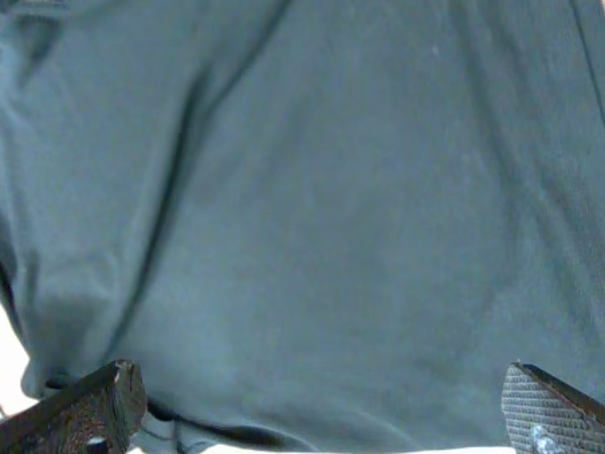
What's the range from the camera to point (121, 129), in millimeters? roughly 319 mm
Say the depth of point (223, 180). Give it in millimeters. roughly 289 mm
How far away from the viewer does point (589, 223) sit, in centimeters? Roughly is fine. roughly 19 cm
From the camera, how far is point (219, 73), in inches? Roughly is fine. roughly 10 in
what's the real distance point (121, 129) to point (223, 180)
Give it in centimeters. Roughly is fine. roughly 9 cm
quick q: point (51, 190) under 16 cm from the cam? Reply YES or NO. NO
